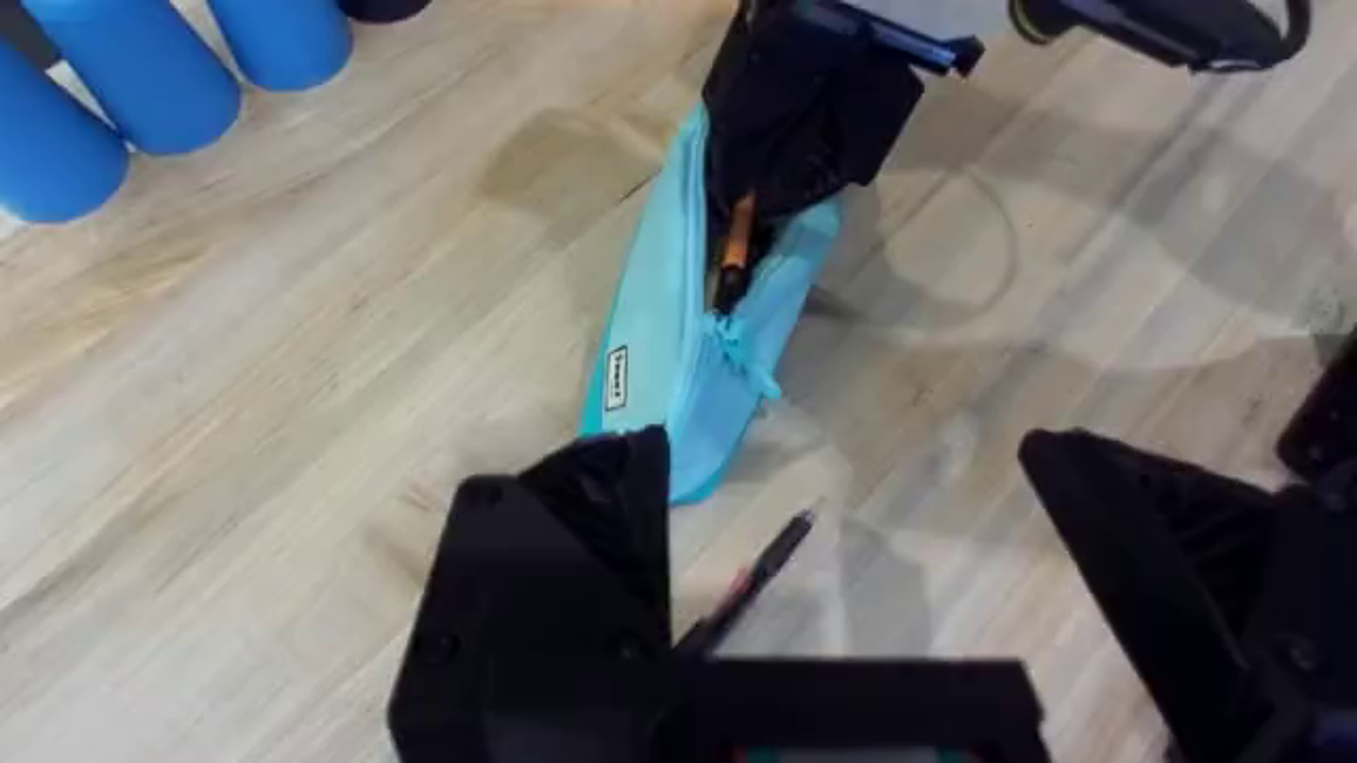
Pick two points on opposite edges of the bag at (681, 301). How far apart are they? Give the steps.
Physical size ≈ 8.8 cm
Edges: (623, 280), (784, 338)
Size in the image = √((784 - 623)² + (338 - 280)²) = 171 px
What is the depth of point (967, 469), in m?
0.43
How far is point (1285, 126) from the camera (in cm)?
52.8
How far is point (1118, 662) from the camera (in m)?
0.41
